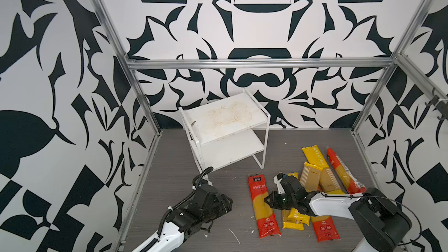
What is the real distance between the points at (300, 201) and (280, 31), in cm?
69.0
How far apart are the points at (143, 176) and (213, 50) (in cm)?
72.2
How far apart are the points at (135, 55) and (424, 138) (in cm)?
125.5
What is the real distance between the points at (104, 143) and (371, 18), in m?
1.177
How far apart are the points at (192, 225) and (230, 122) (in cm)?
39.9
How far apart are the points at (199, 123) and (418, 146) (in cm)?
87.7
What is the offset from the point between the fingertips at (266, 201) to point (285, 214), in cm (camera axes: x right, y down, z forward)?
7.8, 4.7, -4.8
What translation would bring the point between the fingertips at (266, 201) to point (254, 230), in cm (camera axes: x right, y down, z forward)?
-5.3, 10.5, -6.8
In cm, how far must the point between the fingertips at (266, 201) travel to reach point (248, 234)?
16.0
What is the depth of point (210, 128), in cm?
77.9
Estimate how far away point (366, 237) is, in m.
0.502
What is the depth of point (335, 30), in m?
0.871
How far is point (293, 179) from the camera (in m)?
0.746
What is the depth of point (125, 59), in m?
0.927
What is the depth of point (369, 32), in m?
0.874
